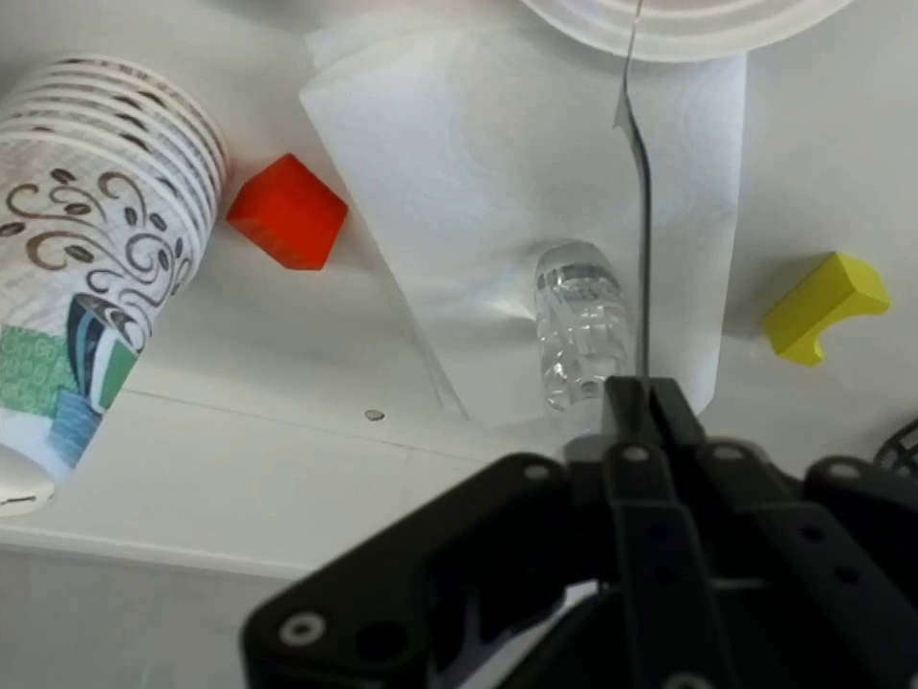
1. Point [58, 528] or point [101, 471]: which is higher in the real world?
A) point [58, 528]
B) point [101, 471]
A)
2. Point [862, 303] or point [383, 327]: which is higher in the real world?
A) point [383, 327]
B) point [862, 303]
B)
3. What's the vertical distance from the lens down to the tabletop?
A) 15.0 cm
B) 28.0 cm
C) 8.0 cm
B)
